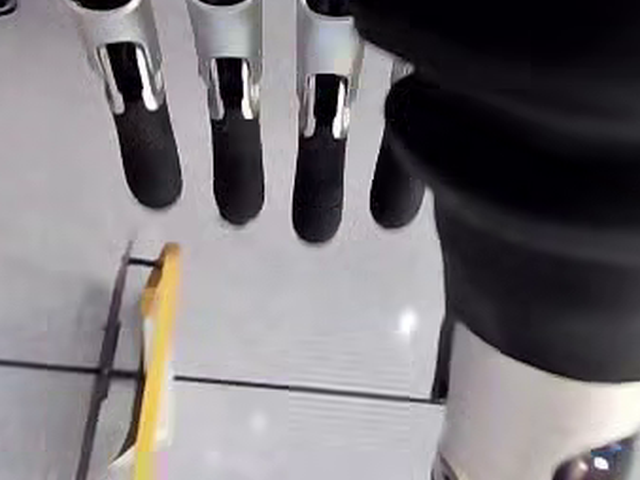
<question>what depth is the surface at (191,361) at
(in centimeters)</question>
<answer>About 63.1 centimeters.</answer>
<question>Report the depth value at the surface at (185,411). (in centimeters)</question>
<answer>About 60.3 centimeters.</answer>
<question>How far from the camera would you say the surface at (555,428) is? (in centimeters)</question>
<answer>About 14.2 centimeters.</answer>
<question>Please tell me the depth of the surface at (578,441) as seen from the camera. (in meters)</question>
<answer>About 0.143 meters.</answer>
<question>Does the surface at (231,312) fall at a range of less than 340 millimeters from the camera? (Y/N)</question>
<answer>N.</answer>
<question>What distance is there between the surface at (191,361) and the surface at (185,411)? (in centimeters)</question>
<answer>About 5.2 centimeters.</answer>
